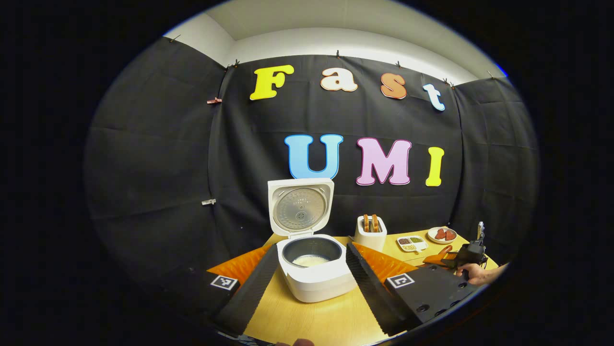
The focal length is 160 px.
Prompt: Give an estimate of the distance between the surface at (292, 289) and the surface at (411, 253). Reply in plain English.
Response: approx 57.8 cm

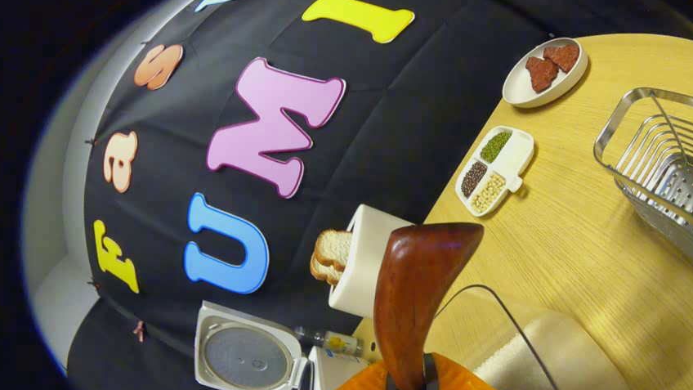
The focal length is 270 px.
Prompt: Give an estimate of the distance between the surface at (355, 111) and the surface at (419, 307). Reply in plain English.
Response: approx 61.3 cm

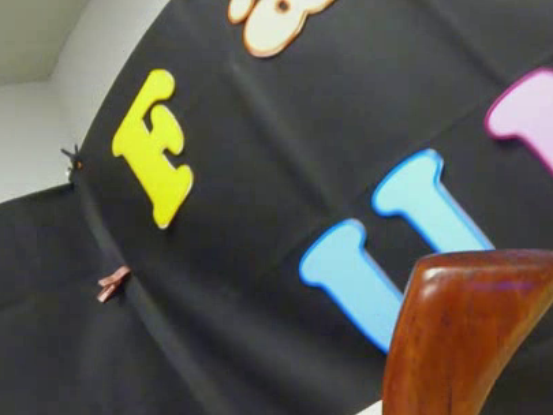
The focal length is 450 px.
Prompt: Give an estimate of the distance between the surface at (124, 270) and the surface at (89, 56). Reply in plain English.
Response: approx 66.1 cm

